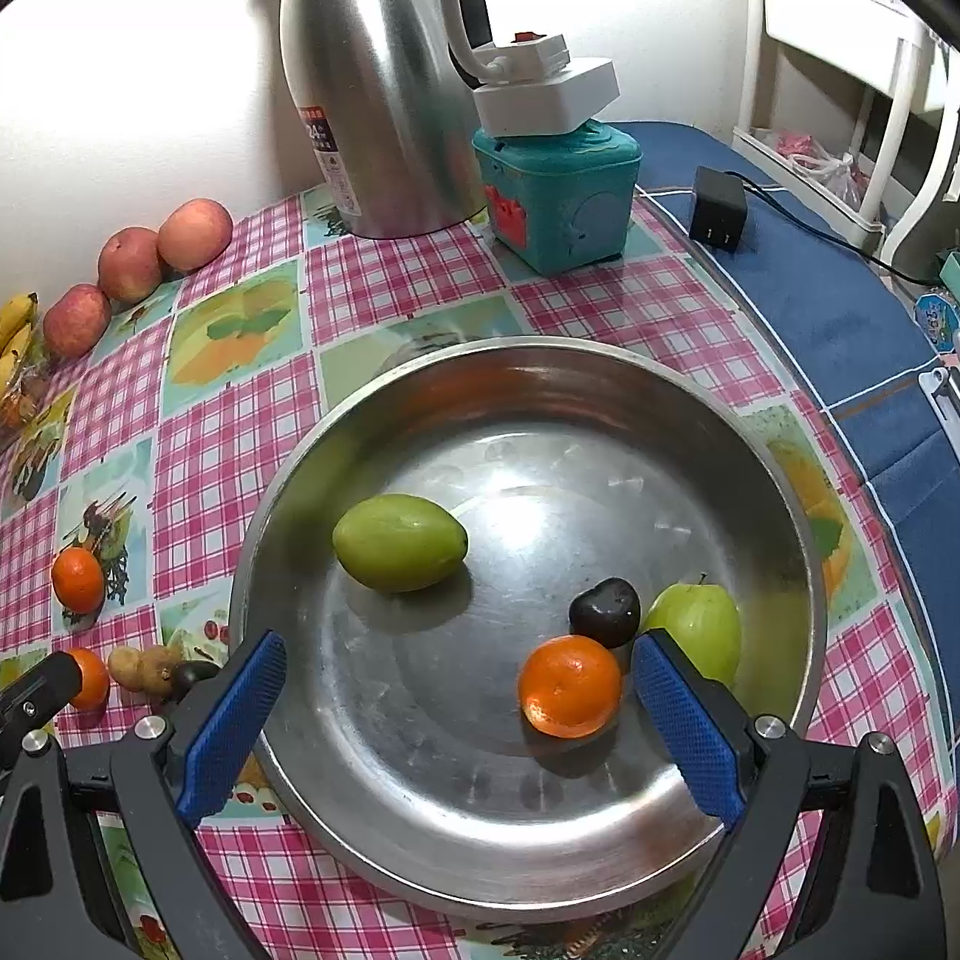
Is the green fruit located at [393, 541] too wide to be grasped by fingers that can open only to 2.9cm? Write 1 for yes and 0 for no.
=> 1
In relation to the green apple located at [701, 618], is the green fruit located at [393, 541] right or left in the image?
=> Left
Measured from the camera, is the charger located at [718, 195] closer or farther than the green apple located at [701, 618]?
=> Farther
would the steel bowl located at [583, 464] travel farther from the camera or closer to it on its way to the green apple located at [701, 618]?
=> Closer
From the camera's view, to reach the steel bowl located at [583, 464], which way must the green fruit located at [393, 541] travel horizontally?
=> Right
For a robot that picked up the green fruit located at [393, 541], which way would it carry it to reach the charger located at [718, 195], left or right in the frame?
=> Right
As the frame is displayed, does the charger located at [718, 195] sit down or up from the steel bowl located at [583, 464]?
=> Up
